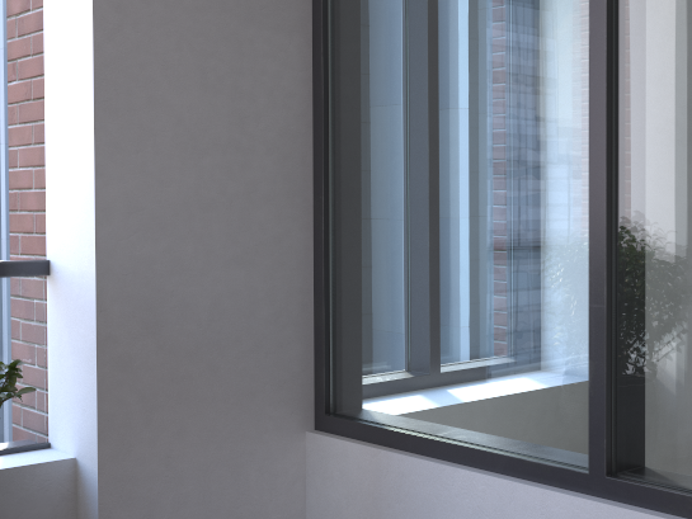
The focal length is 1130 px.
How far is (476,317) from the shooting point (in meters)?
3.31

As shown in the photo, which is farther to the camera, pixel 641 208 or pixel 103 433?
pixel 103 433

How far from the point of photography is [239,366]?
3.75m

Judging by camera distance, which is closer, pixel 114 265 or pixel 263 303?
pixel 114 265

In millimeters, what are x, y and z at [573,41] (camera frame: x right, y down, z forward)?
(609, -587, 2974)

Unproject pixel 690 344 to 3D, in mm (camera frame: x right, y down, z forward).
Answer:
(845, 210, 2703)

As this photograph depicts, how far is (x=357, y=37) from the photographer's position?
147 inches

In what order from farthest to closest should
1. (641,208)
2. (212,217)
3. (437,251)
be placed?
(212,217)
(437,251)
(641,208)

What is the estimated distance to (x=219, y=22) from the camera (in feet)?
12.0

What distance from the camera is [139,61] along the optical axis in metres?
3.50

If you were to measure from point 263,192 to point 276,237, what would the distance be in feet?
0.52

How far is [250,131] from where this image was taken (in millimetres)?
3745

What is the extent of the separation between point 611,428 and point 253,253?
1.40 meters

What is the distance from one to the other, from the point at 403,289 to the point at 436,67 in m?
0.71

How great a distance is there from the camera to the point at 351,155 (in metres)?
3.77

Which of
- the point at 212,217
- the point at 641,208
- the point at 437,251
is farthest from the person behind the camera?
the point at 212,217

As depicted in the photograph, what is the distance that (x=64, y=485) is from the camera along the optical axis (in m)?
3.56

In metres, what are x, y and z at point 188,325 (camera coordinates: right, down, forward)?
(-0.49, 0.21, 3.63)

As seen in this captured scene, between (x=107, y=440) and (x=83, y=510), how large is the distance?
0.25 m

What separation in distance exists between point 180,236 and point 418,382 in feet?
2.87

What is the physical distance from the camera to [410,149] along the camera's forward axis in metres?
3.53

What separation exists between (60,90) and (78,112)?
15 cm

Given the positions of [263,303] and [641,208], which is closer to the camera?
[641,208]
